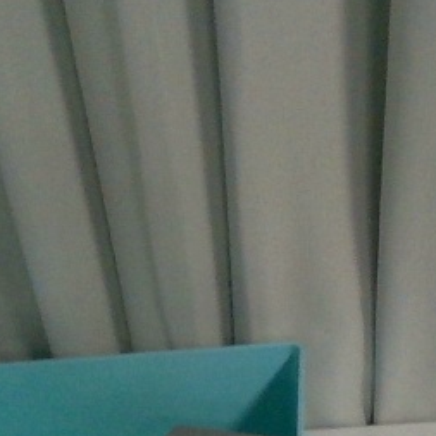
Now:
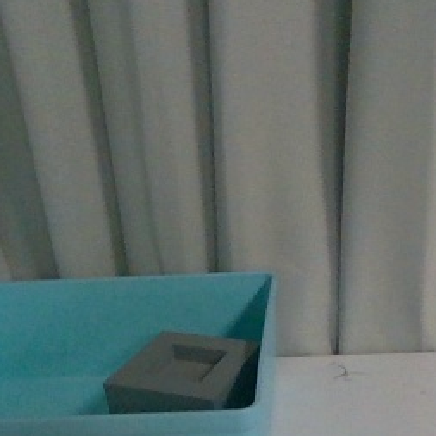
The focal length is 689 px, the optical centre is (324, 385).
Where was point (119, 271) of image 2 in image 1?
[120, 340]
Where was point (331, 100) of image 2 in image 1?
[364, 145]
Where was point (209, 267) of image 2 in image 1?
[225, 338]
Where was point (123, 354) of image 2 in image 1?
out of view
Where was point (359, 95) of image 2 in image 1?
[399, 140]
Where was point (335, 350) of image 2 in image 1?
[369, 420]
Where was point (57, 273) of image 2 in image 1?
[50, 350]
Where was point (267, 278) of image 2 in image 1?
[294, 350]
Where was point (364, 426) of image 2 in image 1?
out of view
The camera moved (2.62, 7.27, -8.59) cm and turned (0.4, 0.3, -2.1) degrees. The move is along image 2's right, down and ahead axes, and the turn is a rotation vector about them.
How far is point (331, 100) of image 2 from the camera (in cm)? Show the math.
Same point in image 1: (364, 145)
Lens distortion: small
Corrected for the turn = (364, 145) rotated by (-0.4, -0.3, 2.1) degrees = (369, 152)
Disparity in y = 152 − 100 = 52 px
Pixels from centre = 152 − 385 = -233 px
Depth = (focal length × move down − pixels from centre × move ahead) ÷ disparity = (689 × 7.27 − (-233) × (-8.59)) ÷ 52 = (5009.03 − 2001.47) ÷ 52 = 3007.56 ÷ 52 = 57.8 cm
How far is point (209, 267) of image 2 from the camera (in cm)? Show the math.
Same point in image 1: (225, 338)
Lens distortion: small
Corrected for the turn = (225, 338) rotated by (-0.4, -0.3, 2.1) degrees = (223, 339)
Disparity in y = 339 − 267 = 72 px
Pixels from centre = 339 − 385 = -46 px
Depth = (focal length × move down − pixels from centre × move ahead) ÷ disparity = (689 × 7.27 − (-46) × (-8.59)) ÷ 72 = (5009.03 − 395.14) ÷ 72 = 4613.89 ÷ 72 = 64.1 cm
